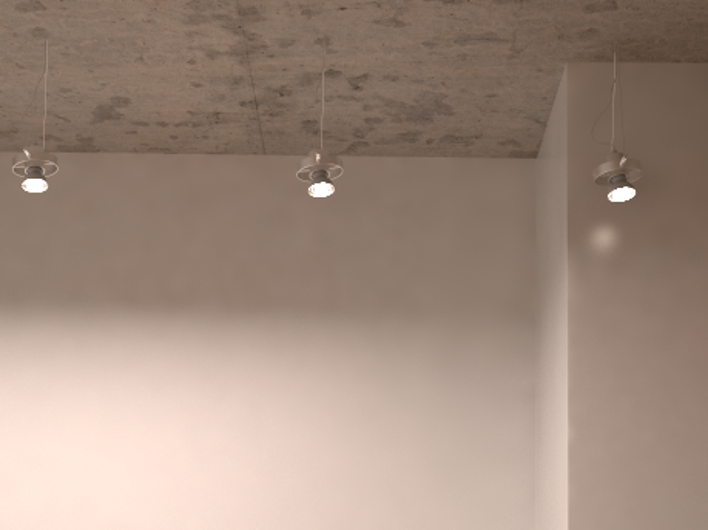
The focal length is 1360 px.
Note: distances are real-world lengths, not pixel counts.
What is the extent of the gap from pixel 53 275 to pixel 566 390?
1877 mm

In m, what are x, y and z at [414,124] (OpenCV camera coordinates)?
(0.19, -0.46, 4.56)

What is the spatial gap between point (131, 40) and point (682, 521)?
207 centimetres

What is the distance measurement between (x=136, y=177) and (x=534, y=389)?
1.56 meters

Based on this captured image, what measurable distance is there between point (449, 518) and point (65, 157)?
1.85 metres

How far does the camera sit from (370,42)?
4.04m

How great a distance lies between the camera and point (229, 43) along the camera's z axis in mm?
4057

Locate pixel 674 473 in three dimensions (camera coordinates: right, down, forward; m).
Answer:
(0.86, 0.57, 3.75)

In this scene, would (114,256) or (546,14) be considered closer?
(546,14)

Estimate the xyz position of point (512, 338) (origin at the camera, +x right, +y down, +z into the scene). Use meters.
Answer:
(0.53, 0.25, 4.61)

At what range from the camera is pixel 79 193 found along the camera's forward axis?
4791 millimetres

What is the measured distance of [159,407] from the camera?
4541 mm

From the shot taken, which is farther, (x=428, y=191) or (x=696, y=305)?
(x=428, y=191)

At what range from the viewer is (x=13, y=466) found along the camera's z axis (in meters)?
4.48

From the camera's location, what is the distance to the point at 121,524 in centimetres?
441

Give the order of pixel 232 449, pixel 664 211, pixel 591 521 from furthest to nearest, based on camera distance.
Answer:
pixel 232 449 → pixel 664 211 → pixel 591 521

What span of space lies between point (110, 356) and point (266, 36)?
4.18 feet

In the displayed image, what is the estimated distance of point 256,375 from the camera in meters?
4.58

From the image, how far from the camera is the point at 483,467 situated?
4.47 meters

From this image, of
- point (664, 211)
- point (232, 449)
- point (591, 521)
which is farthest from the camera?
point (232, 449)

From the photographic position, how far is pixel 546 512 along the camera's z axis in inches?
163

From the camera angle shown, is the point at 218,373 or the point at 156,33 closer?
the point at 156,33

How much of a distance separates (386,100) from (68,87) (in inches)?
39.8
